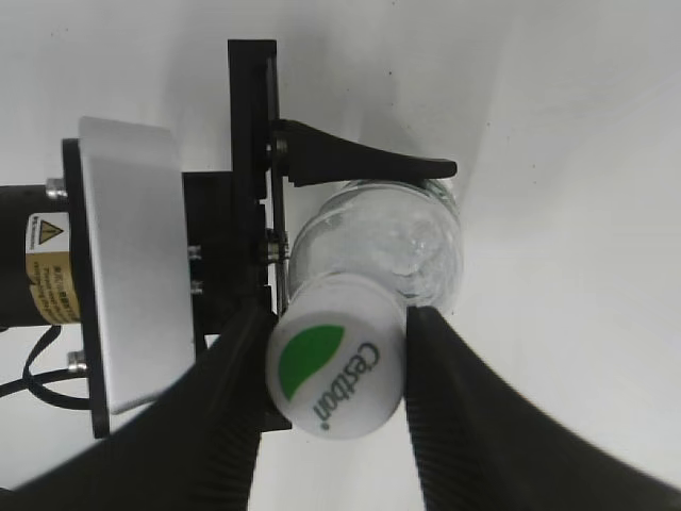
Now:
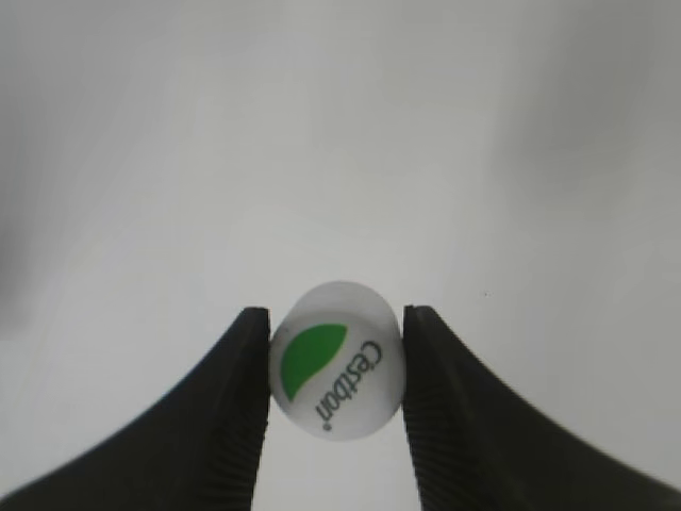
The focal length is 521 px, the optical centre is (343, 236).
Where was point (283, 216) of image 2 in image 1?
out of view
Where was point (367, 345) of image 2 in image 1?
moved
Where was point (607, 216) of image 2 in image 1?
out of view
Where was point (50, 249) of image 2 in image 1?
[592, 162]
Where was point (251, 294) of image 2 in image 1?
out of view
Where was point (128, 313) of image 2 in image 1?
[656, 227]
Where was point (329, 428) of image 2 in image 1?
moved
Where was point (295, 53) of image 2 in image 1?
out of view
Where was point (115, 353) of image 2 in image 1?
[632, 264]
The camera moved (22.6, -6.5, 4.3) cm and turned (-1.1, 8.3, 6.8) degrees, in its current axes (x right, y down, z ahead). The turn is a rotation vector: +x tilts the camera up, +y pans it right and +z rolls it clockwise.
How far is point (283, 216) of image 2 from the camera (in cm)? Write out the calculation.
Same point in image 1: out of view, so can't triangulate
Depth ≈ 24.0 cm
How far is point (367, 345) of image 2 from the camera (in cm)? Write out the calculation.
Same point in image 1: it moved, so can't triangulate
Depth ≈ 11.2 cm
